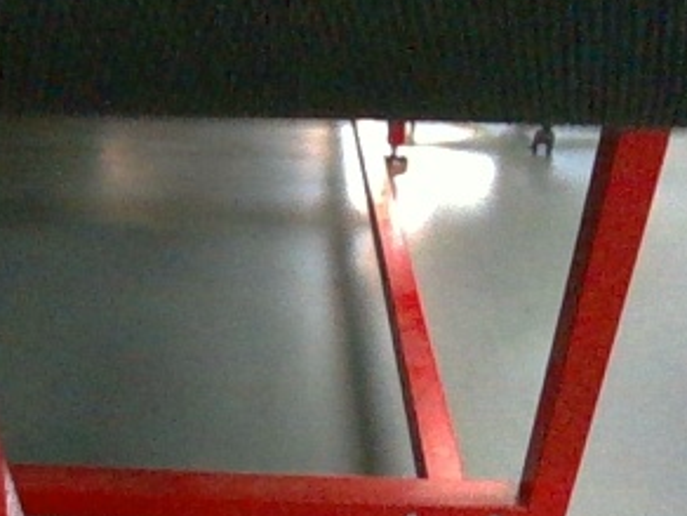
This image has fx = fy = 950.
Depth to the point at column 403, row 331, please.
47.7 in

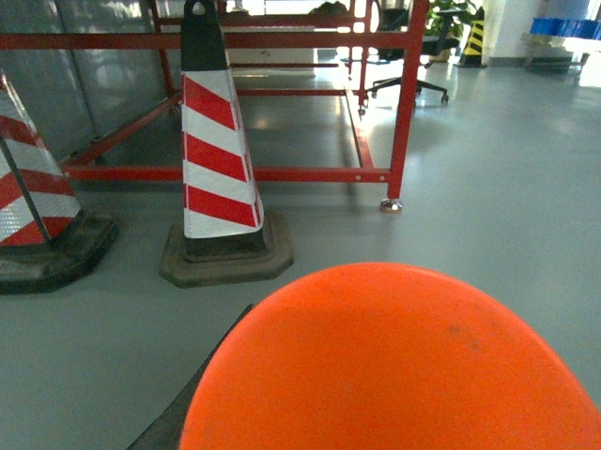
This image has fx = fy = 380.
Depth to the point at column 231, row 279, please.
40.1 in

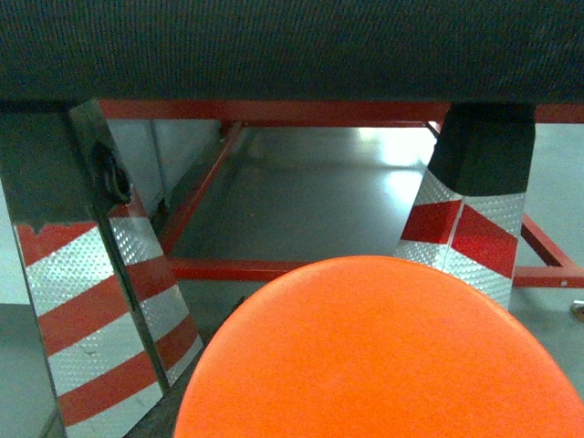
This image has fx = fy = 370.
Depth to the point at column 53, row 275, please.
18.3 in

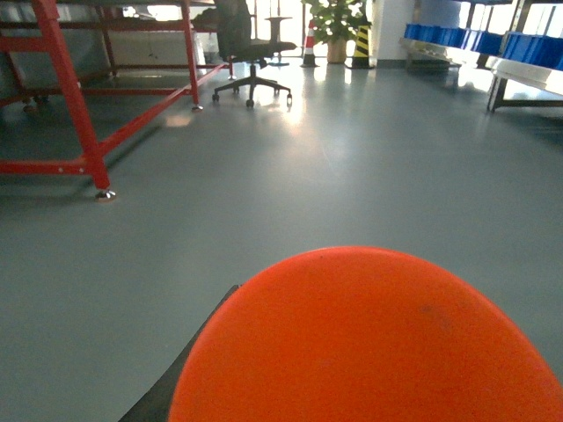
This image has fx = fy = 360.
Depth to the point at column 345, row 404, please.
3.4 in

